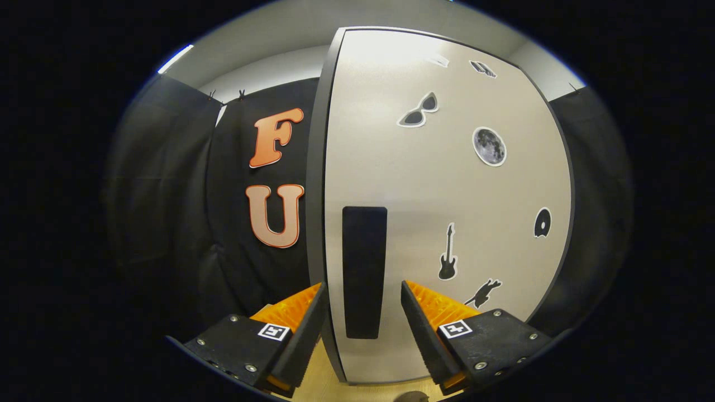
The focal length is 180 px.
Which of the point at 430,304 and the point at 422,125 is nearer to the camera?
the point at 430,304

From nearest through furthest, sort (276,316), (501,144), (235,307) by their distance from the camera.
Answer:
(276,316)
(501,144)
(235,307)

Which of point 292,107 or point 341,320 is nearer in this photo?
point 341,320

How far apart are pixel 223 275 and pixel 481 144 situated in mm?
1143

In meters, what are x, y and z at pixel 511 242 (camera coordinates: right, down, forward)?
(0.165, 0.043, 0.149)

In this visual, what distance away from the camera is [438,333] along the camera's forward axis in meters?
0.062

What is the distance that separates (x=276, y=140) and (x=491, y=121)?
0.828 meters

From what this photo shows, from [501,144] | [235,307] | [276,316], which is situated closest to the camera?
[276,316]

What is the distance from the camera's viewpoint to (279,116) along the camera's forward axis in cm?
71.9

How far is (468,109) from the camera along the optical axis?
148 millimetres

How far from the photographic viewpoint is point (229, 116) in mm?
728

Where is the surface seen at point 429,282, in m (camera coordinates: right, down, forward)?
(0.065, 0.082, 0.155)

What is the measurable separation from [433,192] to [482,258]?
0.096m

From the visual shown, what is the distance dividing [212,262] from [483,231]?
109.4cm

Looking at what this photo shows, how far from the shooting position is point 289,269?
735mm

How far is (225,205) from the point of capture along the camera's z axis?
724mm

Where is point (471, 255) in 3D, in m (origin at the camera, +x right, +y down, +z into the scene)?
(0.108, 0.054, 0.153)

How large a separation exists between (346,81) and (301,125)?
67.7 cm

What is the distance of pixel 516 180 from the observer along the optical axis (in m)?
0.146

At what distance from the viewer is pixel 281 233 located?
726mm

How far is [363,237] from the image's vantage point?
0.151 meters

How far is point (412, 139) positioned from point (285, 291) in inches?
35.41

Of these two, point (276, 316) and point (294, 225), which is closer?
point (276, 316)
